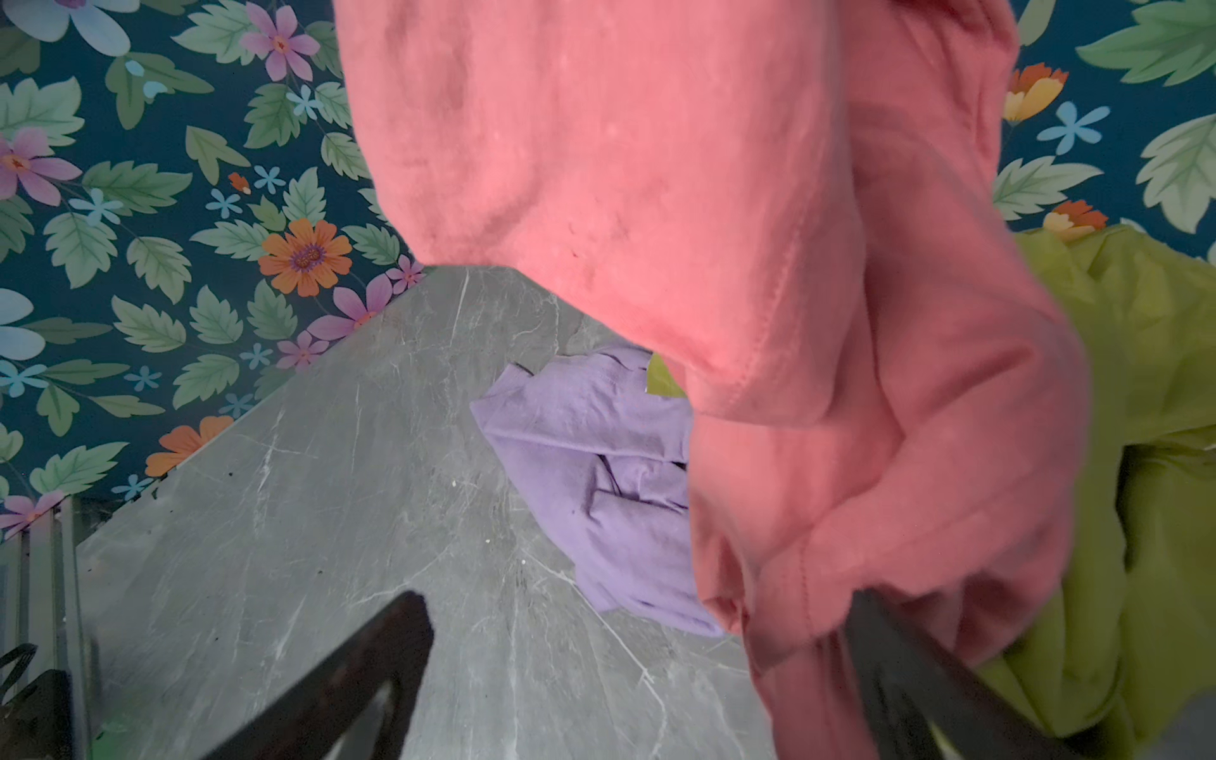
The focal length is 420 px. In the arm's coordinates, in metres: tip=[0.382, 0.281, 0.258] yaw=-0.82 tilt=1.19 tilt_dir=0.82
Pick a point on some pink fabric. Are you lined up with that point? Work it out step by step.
Pink fabric: pixel (728, 167)
Where the gripper would land if lowered vertically: (697, 709)
Gap right in the image ≈ 0.029 m
Gap up in the image ≈ 0.043 m
Image right, in the arm's axes = (cos(yaw), sin(yaw)) = (cos(-0.82), sin(-0.82)) = (0.682, -0.731)
Image up, in the arm's axes = (-sin(yaw), cos(yaw)) = (0.731, 0.682)
Move = gap right × image right + gap up × image up = 0.029 × (0.682, -0.731) + 0.043 × (0.731, 0.682) = (0.051, 0.008) m
Target = tip + move = (0.382, 0.281) + (0.051, 0.008) = (0.433, 0.289) m
Distance to move = √(0.051² + 0.008²) = 0.052 m
Lined up (within 0.02 m)? 0.052 ≥ 0.02, so no
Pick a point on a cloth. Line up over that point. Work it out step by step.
Cloth: pixel (589, 441)
Where the gripper would land if lowered vertically: (697, 709)
Gap right in the image ≈ -0.071 m
Gap up in the image ≈ 0.173 m
Image right, in the arm's axes = (cos(yaw), sin(yaw)) = (cos(-0.82), sin(-0.82)) = (0.682, -0.731)
Image up, in the arm's axes = (-sin(yaw), cos(yaw)) = (0.731, 0.682)
Move = gap right × image right + gap up × image up = -0.071 × (0.682, -0.731) + 0.173 × (0.731, 0.682) = (0.078, 0.170) m
Target = tip + move = (0.382, 0.281) + (0.078, 0.170) = (0.460, 0.451) m
Distance to move = √(0.078² + 0.170²) = 0.187 m
Already lined up (within 0.02 m)? 0.187 ≥ 0.02, so no
